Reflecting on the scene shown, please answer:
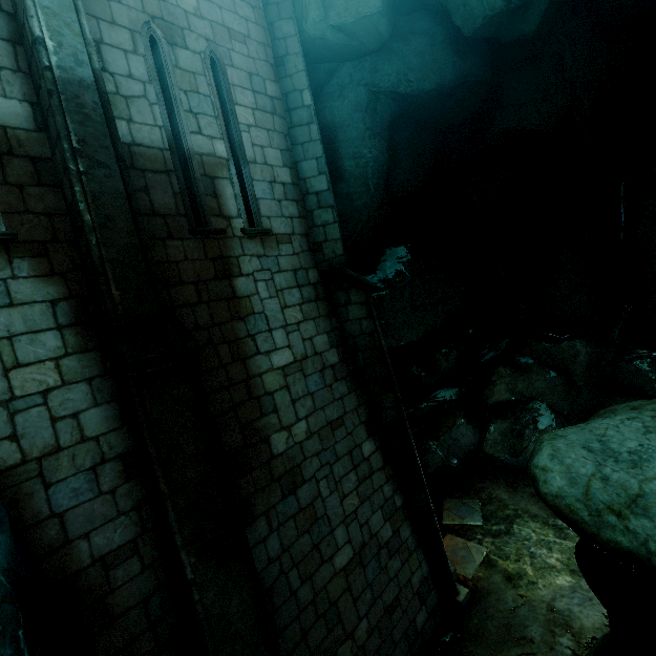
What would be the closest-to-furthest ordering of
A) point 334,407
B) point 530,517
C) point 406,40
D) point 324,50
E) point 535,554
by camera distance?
1. point 334,407
2. point 324,50
3. point 406,40
4. point 535,554
5. point 530,517

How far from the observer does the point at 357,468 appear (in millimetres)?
6496

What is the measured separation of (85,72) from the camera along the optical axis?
3.88 m

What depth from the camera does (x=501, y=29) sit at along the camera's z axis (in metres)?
7.08

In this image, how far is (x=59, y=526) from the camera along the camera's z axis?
11.8 feet

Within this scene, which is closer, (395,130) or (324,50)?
(324,50)

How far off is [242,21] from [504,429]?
43.8 ft

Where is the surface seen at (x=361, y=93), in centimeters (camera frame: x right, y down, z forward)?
(74, -519, 743)

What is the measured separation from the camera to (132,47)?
4.78 metres

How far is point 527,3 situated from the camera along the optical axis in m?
6.51

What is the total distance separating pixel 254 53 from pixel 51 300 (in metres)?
5.65

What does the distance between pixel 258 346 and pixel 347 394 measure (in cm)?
217

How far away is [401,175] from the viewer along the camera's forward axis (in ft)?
28.9

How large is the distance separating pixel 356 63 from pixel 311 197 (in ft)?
10.7

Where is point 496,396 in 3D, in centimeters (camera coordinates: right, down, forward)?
(594, 239, 1178)

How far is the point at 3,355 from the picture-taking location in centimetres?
357

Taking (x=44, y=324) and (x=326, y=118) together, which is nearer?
(x=44, y=324)

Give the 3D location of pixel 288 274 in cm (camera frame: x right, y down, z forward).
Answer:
(-75, -101, 633)

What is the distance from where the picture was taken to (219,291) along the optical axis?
5.35 m

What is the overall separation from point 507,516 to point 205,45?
43.1ft

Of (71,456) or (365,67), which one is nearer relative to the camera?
(71,456)

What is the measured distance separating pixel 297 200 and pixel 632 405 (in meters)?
6.01

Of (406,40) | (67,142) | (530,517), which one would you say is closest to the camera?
(67,142)
